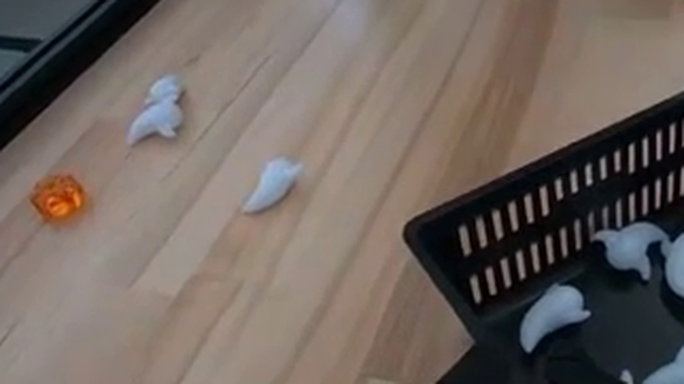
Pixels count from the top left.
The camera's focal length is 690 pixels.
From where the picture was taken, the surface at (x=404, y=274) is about 28.6 cm away.
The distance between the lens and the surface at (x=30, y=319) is 31.4 cm.
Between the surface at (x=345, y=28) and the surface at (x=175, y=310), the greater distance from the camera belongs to the surface at (x=345, y=28).
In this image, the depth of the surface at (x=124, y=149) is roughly 39.2 cm.
